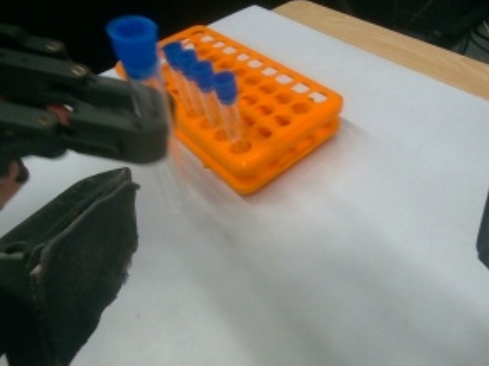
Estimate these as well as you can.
How do I get the orange rack near column 290, row 108 to the location of the blue cap near column 132, row 31? Answer in camera directions: left/right, up/down, forward/back. Answer in cm.

left 7.1, up 0.1, back 18.6

On the image's horizontal axis, does the blue-capped test tube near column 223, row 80 fall left or right of the blue cap near column 132, row 31?

right

Measured from the camera, is the blue cap near column 132, row 31 farther or closer than the blue-capped test tube?

closer

Is the width of the blue cap near column 132, row 31 under 4 cm?

Yep

